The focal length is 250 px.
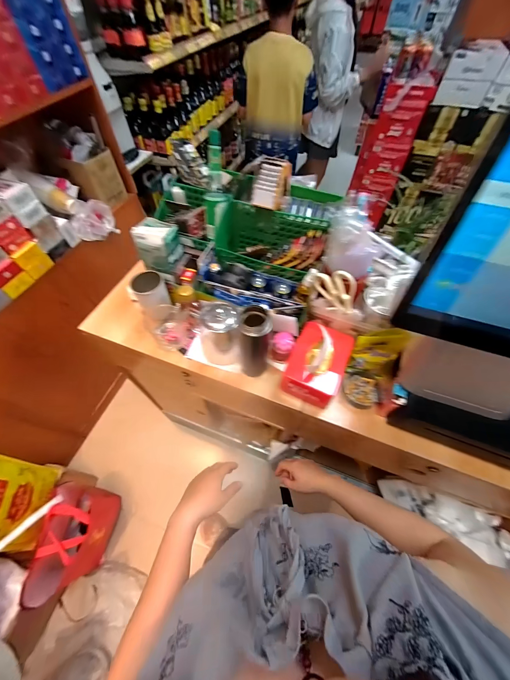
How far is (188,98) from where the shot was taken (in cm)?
126.9

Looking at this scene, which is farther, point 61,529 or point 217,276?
point 61,529

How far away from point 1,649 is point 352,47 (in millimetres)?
2540

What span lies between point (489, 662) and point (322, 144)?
7.263 feet

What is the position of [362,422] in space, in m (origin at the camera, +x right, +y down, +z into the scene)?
(0.232, 0.179, 0.545)

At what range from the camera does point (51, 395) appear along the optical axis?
1.133 metres

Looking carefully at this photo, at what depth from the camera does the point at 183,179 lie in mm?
625

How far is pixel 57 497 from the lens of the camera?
3.043 feet

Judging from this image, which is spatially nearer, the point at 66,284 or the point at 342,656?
the point at 342,656

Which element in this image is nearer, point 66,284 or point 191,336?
point 191,336

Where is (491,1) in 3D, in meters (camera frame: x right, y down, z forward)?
(1.033, -1.480, 1.103)

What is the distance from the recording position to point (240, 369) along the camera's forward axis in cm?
59.0

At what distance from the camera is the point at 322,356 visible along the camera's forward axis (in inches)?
20.81

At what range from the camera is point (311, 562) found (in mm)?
241

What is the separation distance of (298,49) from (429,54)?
578 millimetres

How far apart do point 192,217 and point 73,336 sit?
90.8cm

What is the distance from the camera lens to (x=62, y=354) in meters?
1.125

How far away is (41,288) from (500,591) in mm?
1278

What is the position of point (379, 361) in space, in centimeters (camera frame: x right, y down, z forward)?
(27.3, 4.7, 55.4)

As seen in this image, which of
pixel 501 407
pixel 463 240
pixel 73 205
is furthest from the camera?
pixel 73 205

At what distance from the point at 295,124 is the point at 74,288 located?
4.663 feet

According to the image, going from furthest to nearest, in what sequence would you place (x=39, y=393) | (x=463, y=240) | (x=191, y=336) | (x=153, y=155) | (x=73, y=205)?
(x=153, y=155) > (x=39, y=393) > (x=73, y=205) > (x=191, y=336) > (x=463, y=240)

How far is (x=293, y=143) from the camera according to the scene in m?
1.461
